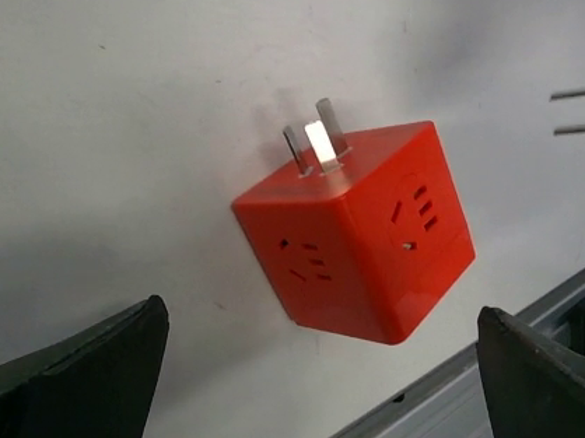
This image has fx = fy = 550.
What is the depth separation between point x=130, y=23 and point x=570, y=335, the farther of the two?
About 213 mm.
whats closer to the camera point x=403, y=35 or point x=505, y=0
Point x=403, y=35.
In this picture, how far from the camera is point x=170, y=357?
About 192 mm.
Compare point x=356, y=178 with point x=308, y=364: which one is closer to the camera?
Point x=356, y=178.
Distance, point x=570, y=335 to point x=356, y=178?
About 315 mm.
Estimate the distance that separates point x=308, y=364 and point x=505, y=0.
About 254 mm.
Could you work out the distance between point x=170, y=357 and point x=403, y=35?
About 187 mm.
